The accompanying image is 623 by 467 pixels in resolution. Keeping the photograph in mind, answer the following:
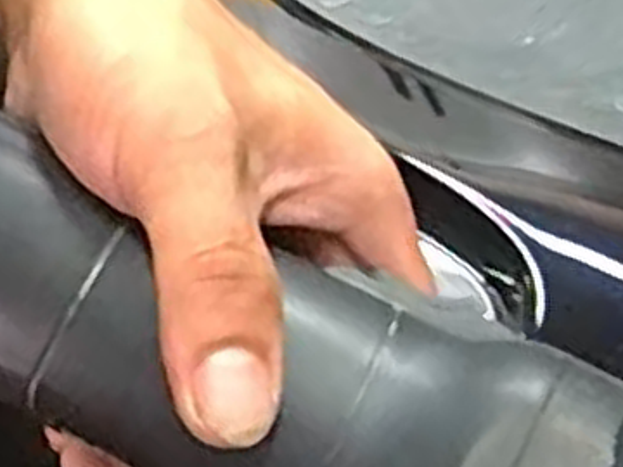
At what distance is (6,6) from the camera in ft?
0.909

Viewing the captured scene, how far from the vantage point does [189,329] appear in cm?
21.9

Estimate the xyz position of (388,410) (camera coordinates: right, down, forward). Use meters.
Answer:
(0.015, 0.035, 0.231)

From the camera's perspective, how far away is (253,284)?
0.221 meters

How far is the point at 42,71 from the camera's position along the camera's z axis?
0.254m

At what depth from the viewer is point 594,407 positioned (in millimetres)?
221

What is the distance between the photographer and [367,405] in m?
0.234

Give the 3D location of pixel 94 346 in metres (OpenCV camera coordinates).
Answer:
(-0.045, 0.023, 0.247)

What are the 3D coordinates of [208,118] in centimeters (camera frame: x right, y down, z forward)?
(-2.0, -2.2, 23.1)

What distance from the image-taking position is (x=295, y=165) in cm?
25.4

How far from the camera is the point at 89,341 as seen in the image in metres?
0.247

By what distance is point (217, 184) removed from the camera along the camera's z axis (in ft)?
0.744
